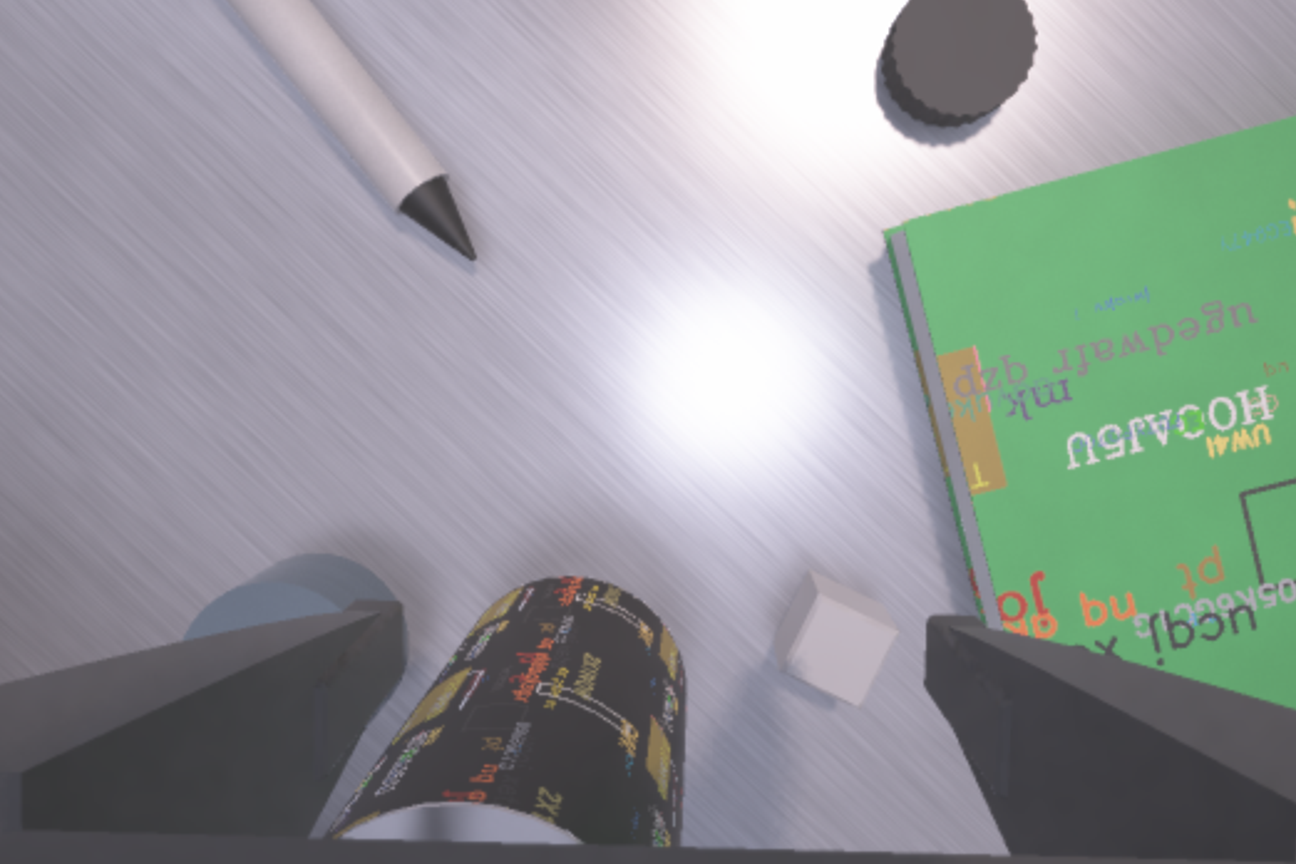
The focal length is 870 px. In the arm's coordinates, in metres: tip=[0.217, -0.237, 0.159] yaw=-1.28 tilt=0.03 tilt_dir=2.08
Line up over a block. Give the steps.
Block: pixel (835, 639)
Spot straight below the gripper: (681, 492)
Offset right in the picture ≈ 0.041 m
Offset up in the picture ≈ -0.032 m
Picture right, in the arm's axes = (cos(yaw), sin(yaw)) = (cos(-1.28), sin(-1.28)) = (0.287, -0.958)
Picture up, in the arm's axes = (-sin(yaw), cos(yaw)) = (0.958, 0.287)
Move = offset right × picture right + offset up × picture up = 0.041 × (0.287, -0.958) + (-0.032) × (0.958, 0.287) = (-0.019, -0.048) m
Goal = tip + move = (0.217, -0.237) + (-0.019, -0.048) = (0.198, -0.285) m
Distance to move = √((-0.019)² + (-0.048)²) = 0.052 m
Lined up before the move (within 0.02 m)? 0.052 ≥ 0.02, so no
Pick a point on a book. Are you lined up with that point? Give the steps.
Book: pixel (1165, 405)
Spot straight below the gripper: (681, 492)
Offset right in the picture ≈ 0.120 m
Offset up in the picture ≈ 0.031 m
Picture right, in the arm's axes = (cos(yaw), sin(yaw)) = (cos(-1.28), sin(-1.28)) = (0.287, -0.958)
Picture up, in the arm's axes = (-sin(yaw), cos(yaw)) = (0.958, 0.287)
Move = offset right × picture right + offset up × picture up = 0.120 × (0.287, -0.958) + 0.031 × (0.958, 0.287) = (0.064, -0.106) m
Goal = tip + move = (0.217, -0.237) + (0.064, -0.106) = (0.281, -0.343) m
Distance to move = √(0.064² + (-0.106)²) = 0.124 m
Lined up (within 0.02 m)? 0.124 ≥ 0.02, so no
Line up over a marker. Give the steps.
Marker: pixel (296, 36)
Spot straight below the gripper: (681, 492)
Offset right in the picture ≈ -0.103 m
Offset up in the picture ≈ 0.120 m
Picture right, in the arm's axes = (cos(yaw), sin(yaw)) = (cos(-1.28), sin(-1.28)) = (0.287, -0.958)
Picture up, in the arm's axes = (-sin(yaw), cos(yaw)) = (0.958, 0.287)
Move = offset right × picture right + offset up × picture up = -0.103 × (0.287, -0.958) + 0.120 × (0.958, 0.287) = (0.085, 0.133) m
Goal = tip + move = (0.217, -0.237) + (0.085, 0.133) = (0.302, -0.104) m
Distance to move = √(0.085² + 0.133²) = 0.158 m
Lined up before the move (within 0.02 m)? 0.158 ≥ 0.02, so no
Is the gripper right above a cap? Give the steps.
Cap: pixel (959, 48)
Spot straight below the gripper: (681, 492)
Offset right in the picture ≈ 0.068 m
Offset up in the picture ≈ 0.120 m
Picture right, in the arm's axes = (cos(yaw), sin(yaw)) = (cos(-1.28), sin(-1.28)) = (0.287, -0.958)
Picture up, in the arm's axes = (-sin(yaw), cos(yaw)) = (0.958, 0.287)
Move = offset right × picture right + offset up × picture up = 0.068 × (0.287, -0.958) + 0.120 × (0.958, 0.287) = (0.134, -0.031) m
Goal = tip + move = (0.217, -0.237) + (0.134, -0.031) = (0.351, -0.268) m
Distance to move = √(0.134² + (-0.031)²) = 0.138 m
Lined up (within 0.02 m)? 0.138 ≥ 0.02, so no
